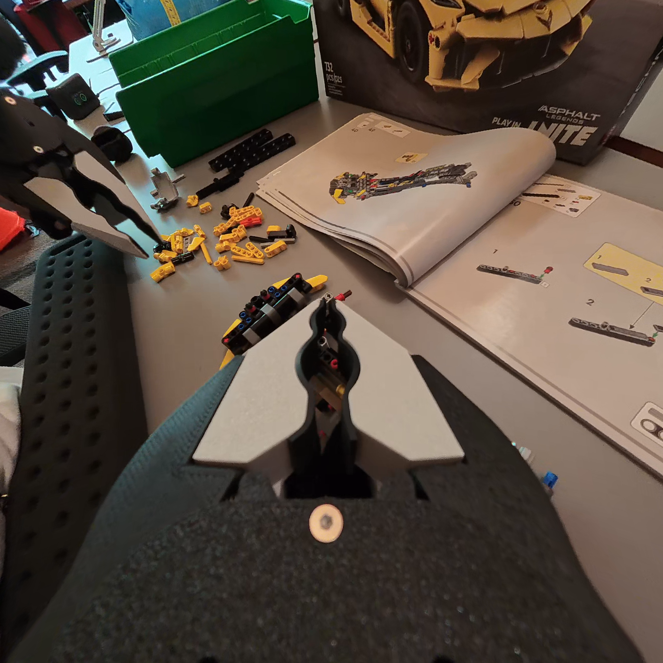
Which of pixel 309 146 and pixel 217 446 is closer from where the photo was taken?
pixel 217 446

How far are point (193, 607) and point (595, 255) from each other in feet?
1.000

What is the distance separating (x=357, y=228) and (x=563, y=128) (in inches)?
8.52

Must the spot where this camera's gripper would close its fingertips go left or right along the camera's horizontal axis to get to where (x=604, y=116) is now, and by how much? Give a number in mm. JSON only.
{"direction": "right", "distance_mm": 233}

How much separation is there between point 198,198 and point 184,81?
145 millimetres

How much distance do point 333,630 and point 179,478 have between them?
41 millimetres

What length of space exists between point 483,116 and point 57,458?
0.501 meters

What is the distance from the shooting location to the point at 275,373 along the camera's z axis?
8.8cm

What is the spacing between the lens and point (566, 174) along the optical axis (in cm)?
26.9

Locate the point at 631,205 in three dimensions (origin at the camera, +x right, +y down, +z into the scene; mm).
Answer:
(252, -106, 234)

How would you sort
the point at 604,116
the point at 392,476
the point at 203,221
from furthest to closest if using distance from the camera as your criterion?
the point at 203,221 → the point at 604,116 → the point at 392,476

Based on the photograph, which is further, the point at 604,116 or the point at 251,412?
the point at 604,116

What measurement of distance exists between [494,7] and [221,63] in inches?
12.50

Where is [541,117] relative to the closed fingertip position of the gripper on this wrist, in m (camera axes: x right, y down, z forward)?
(0.203, -0.191, 0.115)

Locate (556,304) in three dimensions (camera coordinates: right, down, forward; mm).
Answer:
(166, -20, 205)

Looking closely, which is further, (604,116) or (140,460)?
(604,116)

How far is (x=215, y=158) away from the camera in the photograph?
1.344 feet

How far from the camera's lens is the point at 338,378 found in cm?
19.9

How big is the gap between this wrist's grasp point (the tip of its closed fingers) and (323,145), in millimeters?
333

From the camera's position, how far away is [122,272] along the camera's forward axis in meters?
0.321

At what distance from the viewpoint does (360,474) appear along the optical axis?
0.177 m

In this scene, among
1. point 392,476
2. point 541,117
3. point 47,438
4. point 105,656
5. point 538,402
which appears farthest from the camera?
point 541,117

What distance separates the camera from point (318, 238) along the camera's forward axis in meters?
0.294

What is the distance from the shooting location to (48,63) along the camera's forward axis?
3.425ft

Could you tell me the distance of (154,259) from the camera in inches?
13.05

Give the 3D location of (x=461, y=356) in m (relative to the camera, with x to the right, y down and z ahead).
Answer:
(0.095, 0.018, 0.204)

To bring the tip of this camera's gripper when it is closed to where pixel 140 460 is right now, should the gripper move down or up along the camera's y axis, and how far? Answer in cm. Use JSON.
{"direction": "down", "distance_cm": 4.5}
